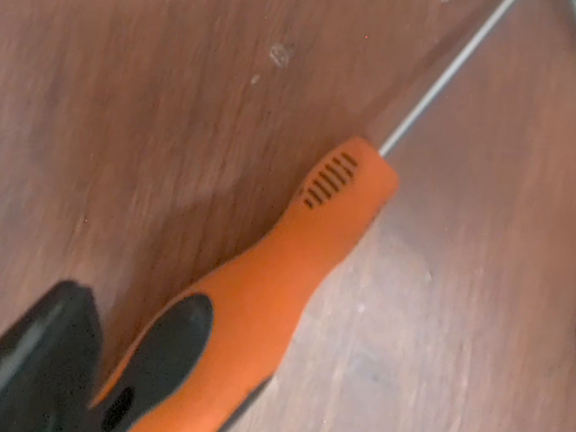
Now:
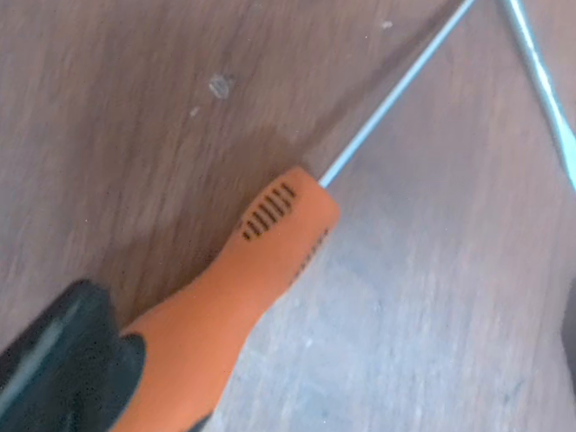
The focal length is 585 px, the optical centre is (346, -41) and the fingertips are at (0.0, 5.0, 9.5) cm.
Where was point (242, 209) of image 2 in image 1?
[303, 177]
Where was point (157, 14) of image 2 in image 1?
out of view
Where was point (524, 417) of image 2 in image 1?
[567, 389]
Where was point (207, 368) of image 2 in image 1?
[269, 329]
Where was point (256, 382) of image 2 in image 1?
[310, 345]
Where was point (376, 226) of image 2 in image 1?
[429, 199]
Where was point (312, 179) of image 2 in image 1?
[372, 148]
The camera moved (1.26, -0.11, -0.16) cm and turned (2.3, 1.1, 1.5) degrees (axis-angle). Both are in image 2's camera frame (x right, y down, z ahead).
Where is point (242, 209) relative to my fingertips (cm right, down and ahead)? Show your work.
Match in image 1: (303, 177)
Lens distortion: small
Without the rotation = (303, 177) rotated by (-2.3, -1.1, -1.5) degrees = (297, 206)
Parallax in x = 297 − 242 = 55 px
Pixels from centre = 297 − 346 = -49 px
Depth = (focal length × move right − pixels from centre × move ahead) / parallax = (585 × 1.26 − (-49) × (-0.16)) / 55 = (737.1 − 7.84) / 55 = 729.26 / 55 = 13.3 cm
Right of the camera ≈ -2.4 cm
Down from the camera ≈ 5.3 cm
Offset = (right, down, depth) − fingertips = (-2.4, 5.3, 13.3) − (0.0, 5.0, 9.5) = (-2.4, 0.3, 3.8) cm
Between the fingers? no
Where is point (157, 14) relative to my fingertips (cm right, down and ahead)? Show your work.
Match in image 1: out of view, so can't triangulate
Estimated depth ≈ 13.8 cm
Right of the camera = (x − centre x) × depth / focal length = (157 − 346) × 13.8 / 585 = -4.5 cm
Down from the camera = (y − centre y) × depth / focal length = (14 − (-41)) × 13.8 / 585 = 1.3 cm
Offset = (right, down, depth) − fingertips = (-4.5, 1.3, 13.8) − (0.0, 5.0, 9.5) = (-4.5, -3.7, 4.3) cm
Between the fingers? no
